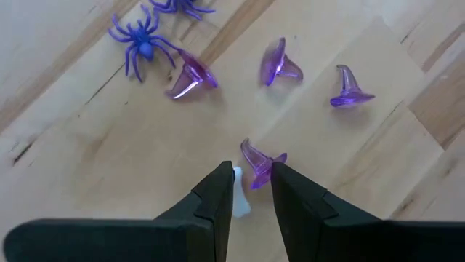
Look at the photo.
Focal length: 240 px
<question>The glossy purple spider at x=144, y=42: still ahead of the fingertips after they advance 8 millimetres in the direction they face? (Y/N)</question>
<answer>Y</answer>
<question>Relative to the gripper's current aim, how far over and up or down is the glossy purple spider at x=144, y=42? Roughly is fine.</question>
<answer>Shift 51 millimetres to the left and 58 millimetres up.</answer>
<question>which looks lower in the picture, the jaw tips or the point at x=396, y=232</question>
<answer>The point at x=396, y=232 is lower in the picture.</answer>
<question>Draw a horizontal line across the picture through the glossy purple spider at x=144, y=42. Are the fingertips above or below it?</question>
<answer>The fingertips appear below the glossy purple spider at x=144, y=42 in the picture.</answer>
